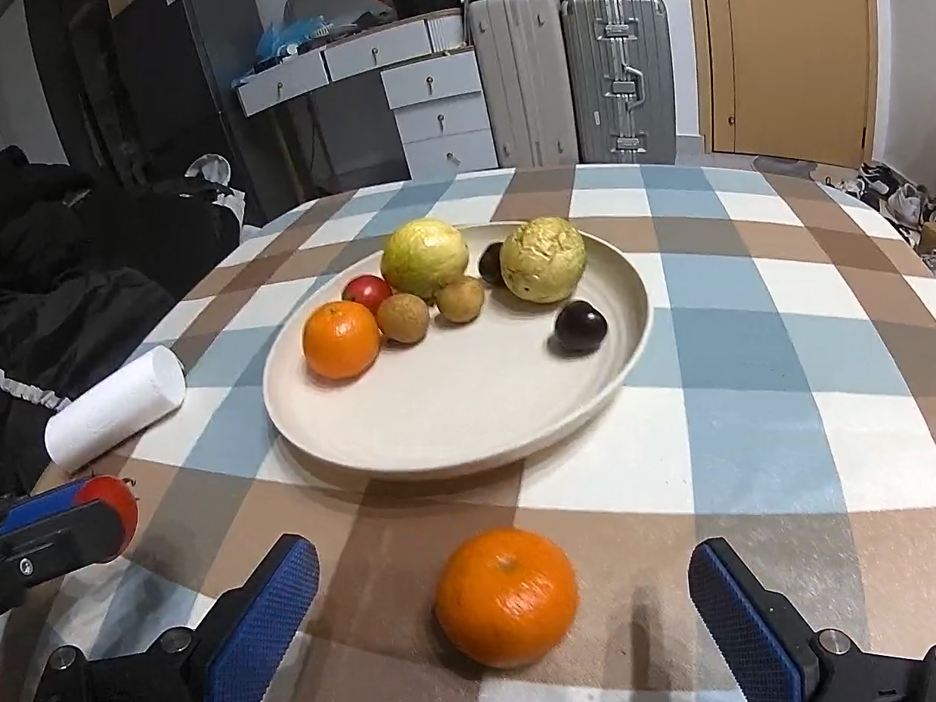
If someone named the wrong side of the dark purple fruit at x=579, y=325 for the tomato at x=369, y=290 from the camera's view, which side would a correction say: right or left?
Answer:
left
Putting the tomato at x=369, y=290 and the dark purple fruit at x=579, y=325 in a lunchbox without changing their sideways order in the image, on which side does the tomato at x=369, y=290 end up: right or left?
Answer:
left
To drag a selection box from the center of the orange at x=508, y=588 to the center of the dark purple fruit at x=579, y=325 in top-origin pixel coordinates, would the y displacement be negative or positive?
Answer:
negative
